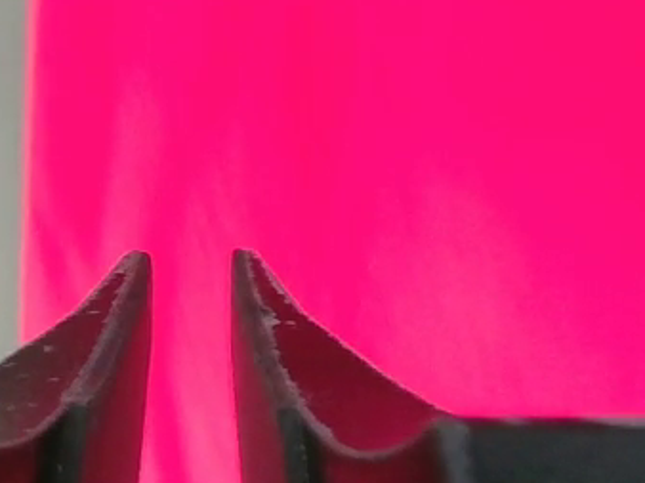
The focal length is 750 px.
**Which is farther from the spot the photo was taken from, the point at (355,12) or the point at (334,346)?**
the point at (355,12)

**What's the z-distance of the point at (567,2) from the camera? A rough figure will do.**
approx. 0.20 metres

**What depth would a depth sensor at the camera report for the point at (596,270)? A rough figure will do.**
approx. 0.22 metres

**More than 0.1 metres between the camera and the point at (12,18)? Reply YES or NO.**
YES

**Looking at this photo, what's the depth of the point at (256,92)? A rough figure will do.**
approx. 0.23 metres

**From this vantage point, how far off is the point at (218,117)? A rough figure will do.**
approx. 0.23 metres

